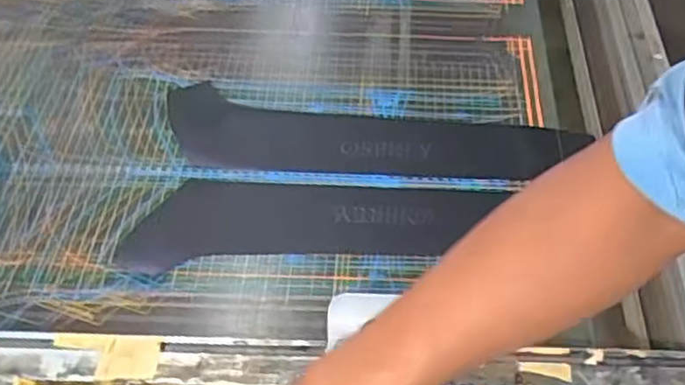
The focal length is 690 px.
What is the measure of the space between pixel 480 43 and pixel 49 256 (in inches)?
19.81

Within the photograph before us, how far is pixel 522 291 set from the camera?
347 millimetres

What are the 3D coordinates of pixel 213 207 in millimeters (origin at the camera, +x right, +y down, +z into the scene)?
(-119, 14, 651)

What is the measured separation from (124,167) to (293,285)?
8.53 inches

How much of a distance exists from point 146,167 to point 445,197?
293 millimetres

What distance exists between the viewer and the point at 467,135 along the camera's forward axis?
2.296ft

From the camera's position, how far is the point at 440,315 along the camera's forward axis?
35.0 centimetres

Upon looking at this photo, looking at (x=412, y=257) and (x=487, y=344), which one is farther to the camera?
(x=412, y=257)

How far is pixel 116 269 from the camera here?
2.007 ft

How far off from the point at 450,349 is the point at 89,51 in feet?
1.94

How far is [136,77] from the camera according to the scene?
75.9cm

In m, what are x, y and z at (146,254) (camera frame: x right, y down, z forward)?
(-0.171, 0.054, 0.621)

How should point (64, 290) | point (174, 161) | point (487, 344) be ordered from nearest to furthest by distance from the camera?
1. point (487, 344)
2. point (64, 290)
3. point (174, 161)

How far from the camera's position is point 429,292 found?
352 mm

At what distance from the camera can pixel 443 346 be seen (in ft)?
1.15

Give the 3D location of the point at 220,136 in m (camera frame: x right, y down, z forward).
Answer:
(-0.122, -0.057, 0.703)

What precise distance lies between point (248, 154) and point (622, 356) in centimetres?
38.5

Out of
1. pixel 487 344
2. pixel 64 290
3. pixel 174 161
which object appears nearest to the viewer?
pixel 487 344

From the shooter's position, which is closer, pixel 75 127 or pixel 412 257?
pixel 412 257

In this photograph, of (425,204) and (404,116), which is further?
(404,116)

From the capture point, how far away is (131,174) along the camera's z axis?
68.2 centimetres

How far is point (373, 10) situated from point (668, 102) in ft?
1.78

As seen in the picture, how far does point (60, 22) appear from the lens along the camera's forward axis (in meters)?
0.82
